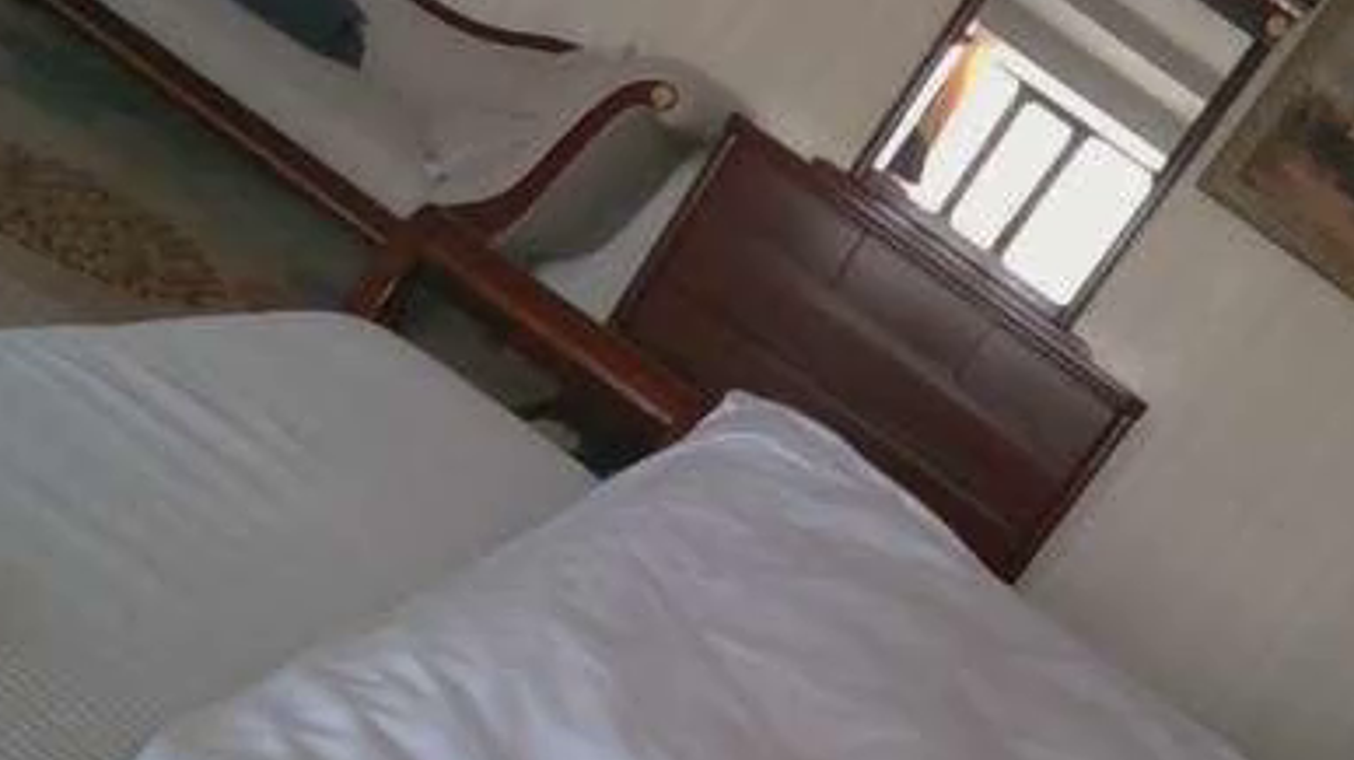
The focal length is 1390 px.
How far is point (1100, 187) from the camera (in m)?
3.482
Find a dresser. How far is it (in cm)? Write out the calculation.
Location: (792, 285)
Endpoints: (676, 219), (1088, 477)
Size in pixels = sqrt((1088 - 676)**2 + (477 - 219)**2) = 486 px
Actual size ~ 113.1 cm
Depth = focal length * actual size / size in pixels = 1390 * 113.1 / 486 = 323.5 cm
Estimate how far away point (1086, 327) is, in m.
3.581
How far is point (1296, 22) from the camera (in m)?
3.351
